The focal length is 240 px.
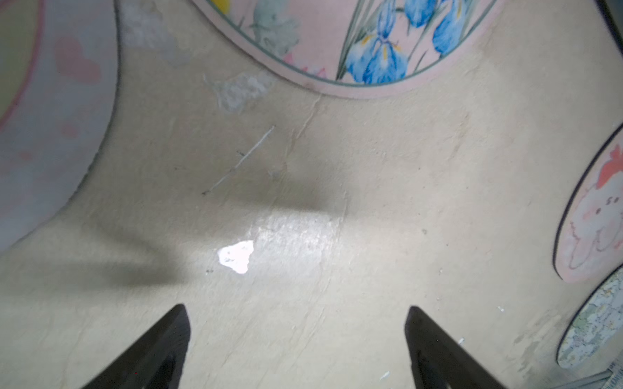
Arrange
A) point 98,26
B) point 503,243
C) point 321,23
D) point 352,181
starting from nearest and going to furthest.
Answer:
point 98,26
point 321,23
point 352,181
point 503,243

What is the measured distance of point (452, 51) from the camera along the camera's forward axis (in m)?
0.113

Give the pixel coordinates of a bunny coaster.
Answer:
(612, 207)

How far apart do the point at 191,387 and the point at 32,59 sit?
15.0cm

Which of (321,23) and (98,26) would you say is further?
(321,23)

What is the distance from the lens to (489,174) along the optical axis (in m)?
0.153

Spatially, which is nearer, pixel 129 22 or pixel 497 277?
pixel 129 22

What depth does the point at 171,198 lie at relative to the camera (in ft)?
0.308

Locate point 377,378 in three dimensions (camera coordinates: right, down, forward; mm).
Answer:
(51, 135, 189)

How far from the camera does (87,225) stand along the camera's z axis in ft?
0.285

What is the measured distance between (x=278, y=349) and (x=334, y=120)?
126 millimetres

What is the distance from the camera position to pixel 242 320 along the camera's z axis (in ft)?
0.413

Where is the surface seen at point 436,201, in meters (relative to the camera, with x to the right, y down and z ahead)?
(0.076, 0.004, 0.145)

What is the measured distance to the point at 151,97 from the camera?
8.0 centimetres

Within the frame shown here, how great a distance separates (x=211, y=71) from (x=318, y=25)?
0.044m

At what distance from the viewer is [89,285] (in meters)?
0.094

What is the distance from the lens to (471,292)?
0.193 m
